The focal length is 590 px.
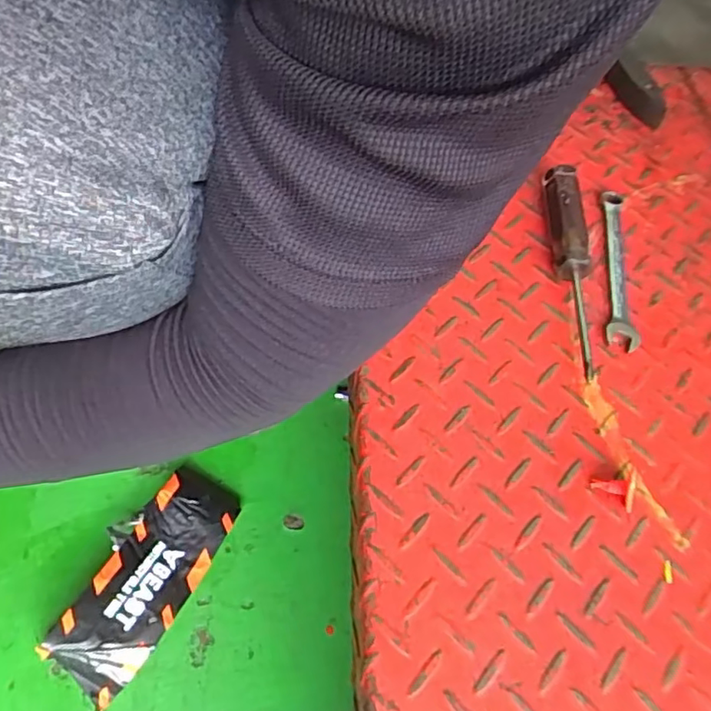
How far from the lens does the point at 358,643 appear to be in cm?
30.6

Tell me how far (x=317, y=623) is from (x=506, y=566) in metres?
0.175

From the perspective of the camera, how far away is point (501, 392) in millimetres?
383

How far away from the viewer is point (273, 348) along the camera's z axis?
0.240 m

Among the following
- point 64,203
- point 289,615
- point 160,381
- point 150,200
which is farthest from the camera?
point 289,615

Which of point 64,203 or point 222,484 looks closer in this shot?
point 64,203

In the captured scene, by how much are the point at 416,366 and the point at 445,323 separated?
0.043 meters

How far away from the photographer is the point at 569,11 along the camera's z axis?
5.78 inches

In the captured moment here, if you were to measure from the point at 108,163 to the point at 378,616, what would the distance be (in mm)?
244

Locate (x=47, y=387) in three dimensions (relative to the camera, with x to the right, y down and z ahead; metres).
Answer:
(-0.144, 0.015, 0.276)

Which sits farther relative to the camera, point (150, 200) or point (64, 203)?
point (150, 200)

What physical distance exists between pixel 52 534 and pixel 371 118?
0.409 m

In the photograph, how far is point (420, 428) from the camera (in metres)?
0.362

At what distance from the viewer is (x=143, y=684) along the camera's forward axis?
0.395 meters

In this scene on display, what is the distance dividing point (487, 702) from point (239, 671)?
0.631 ft

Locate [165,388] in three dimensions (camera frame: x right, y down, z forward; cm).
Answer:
(-8.3, 1.5, 25.8)

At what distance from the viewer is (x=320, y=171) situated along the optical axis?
19.0 centimetres

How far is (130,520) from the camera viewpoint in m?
0.453

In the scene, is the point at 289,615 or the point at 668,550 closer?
the point at 668,550

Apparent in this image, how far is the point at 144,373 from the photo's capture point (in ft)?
0.853

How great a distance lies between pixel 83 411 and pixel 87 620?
0.632ft

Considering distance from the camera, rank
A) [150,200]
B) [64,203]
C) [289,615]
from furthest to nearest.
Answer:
[289,615], [150,200], [64,203]

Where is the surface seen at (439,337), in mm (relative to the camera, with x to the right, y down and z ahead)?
(57, -12, 401)
